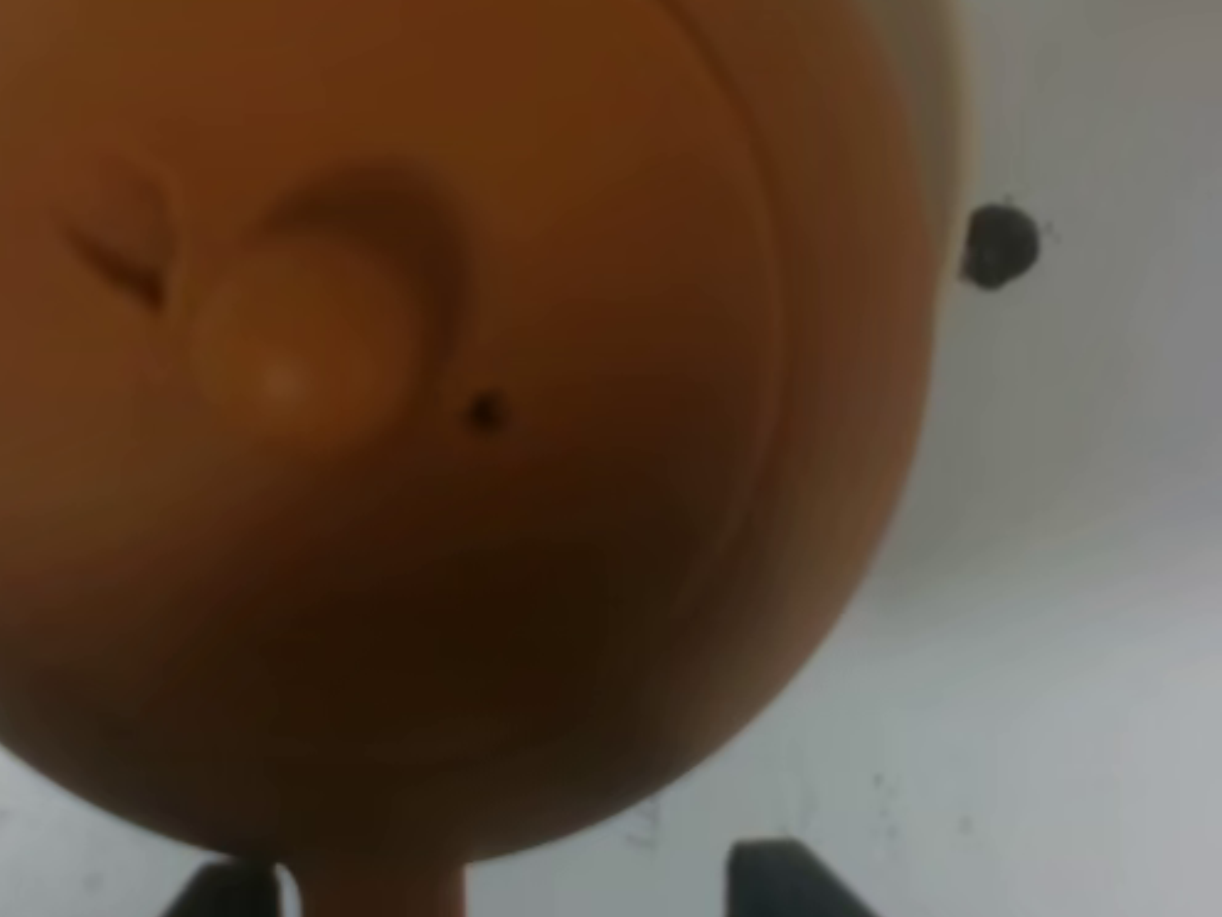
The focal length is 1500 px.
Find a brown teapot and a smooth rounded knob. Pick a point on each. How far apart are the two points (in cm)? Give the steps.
Brown teapot: pixel (360, 368), depth ≈ 8.8 cm
Smooth rounded knob: pixel (311, 331), depth ≈ 8.7 cm
Gap across the image ≈ 0.3 cm
Depth gap = 8.8 - 8.7 = 0.1 cm
Straight-line distance = sqrt(gap across the image^2 + depth gap^2) = sqrt(0.3^2 + 0.1^2) = 0.3 cm
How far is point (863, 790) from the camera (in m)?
0.17
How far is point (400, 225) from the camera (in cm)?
8.9
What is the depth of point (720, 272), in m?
0.09
